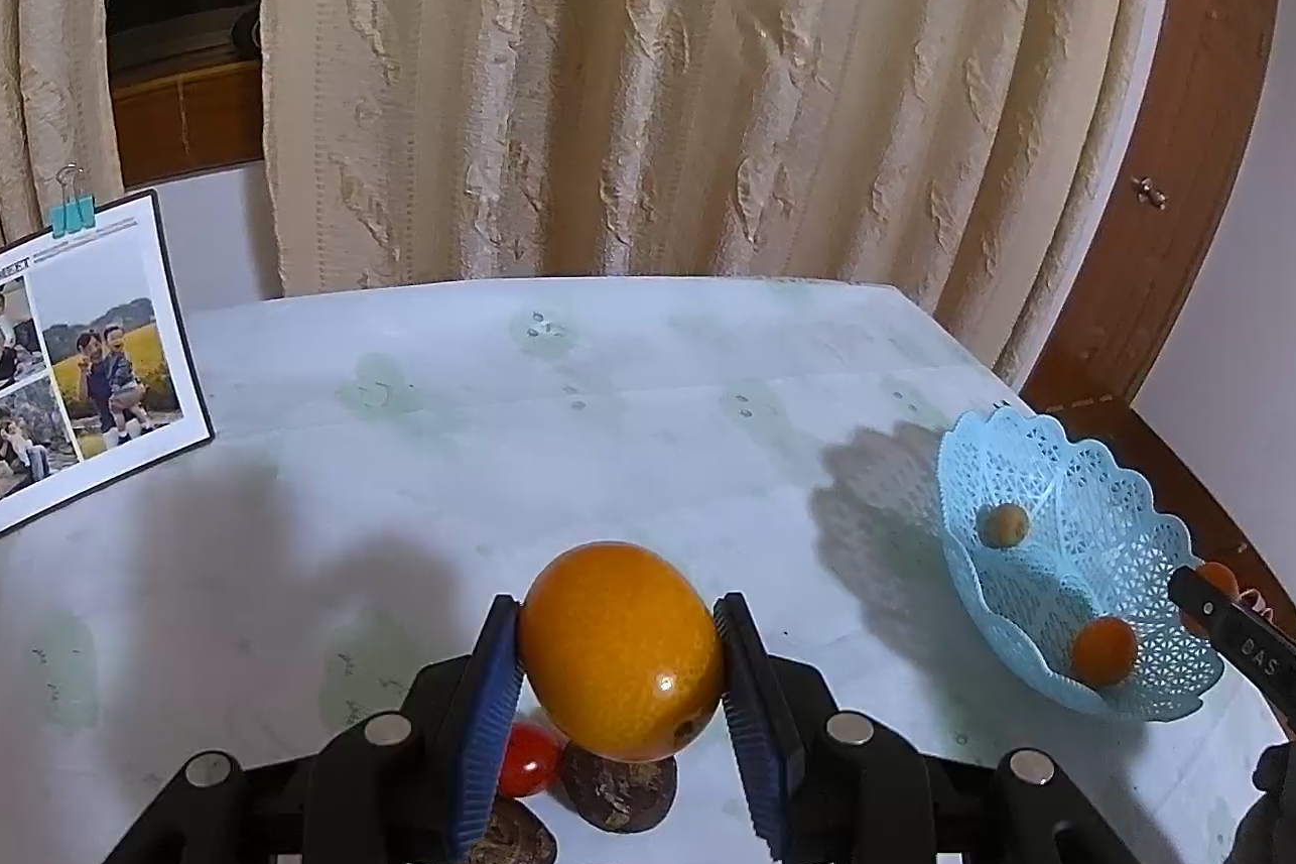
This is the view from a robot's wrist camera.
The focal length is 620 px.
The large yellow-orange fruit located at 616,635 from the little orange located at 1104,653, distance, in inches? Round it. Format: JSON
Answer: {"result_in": 11}
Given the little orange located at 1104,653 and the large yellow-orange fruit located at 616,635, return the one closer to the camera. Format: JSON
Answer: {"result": "large yellow-orange fruit"}
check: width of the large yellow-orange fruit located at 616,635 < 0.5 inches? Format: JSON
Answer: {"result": false}
